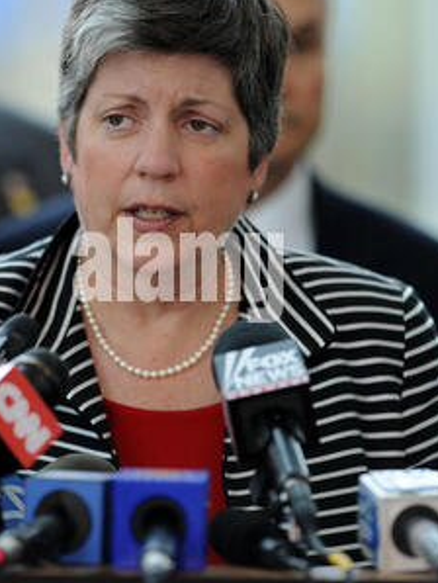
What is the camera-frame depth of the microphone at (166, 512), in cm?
324.0
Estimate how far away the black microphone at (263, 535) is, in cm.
327.2
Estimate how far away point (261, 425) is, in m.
3.29
